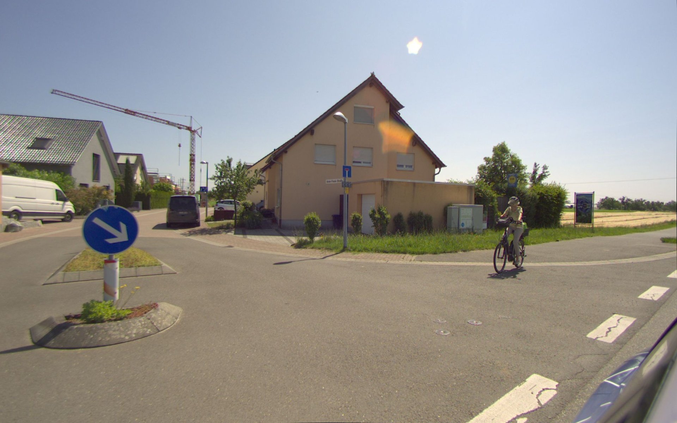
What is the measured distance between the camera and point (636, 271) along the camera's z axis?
8.49 m

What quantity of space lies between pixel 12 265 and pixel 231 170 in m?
12.9

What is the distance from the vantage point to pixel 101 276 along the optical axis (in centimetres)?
719

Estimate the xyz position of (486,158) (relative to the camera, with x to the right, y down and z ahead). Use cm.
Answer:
(1090, -337, 2495)

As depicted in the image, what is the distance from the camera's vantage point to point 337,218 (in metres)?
22.4

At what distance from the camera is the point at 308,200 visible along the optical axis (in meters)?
22.5

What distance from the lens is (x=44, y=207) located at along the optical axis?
20.9 metres

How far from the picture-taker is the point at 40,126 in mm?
32125

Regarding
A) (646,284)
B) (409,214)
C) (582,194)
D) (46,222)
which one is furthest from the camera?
(582,194)

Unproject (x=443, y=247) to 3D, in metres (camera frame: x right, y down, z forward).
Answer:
(3.75, 1.32, 11.98)

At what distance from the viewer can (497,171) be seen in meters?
24.0

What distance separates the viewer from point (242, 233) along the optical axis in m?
19.2

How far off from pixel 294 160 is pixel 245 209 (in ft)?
14.9

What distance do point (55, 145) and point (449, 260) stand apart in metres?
34.9

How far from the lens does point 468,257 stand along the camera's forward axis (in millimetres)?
10655

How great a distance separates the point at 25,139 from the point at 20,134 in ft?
4.35

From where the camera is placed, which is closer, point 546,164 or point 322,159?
point 322,159

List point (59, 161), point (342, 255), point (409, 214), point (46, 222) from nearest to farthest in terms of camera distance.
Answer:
point (342, 255) < point (409, 214) < point (46, 222) < point (59, 161)

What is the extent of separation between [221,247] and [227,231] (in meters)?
6.18

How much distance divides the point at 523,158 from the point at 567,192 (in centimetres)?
536

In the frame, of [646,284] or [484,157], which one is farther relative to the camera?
[484,157]

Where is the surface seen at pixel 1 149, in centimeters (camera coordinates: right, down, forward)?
(-2711, -451, 2858)
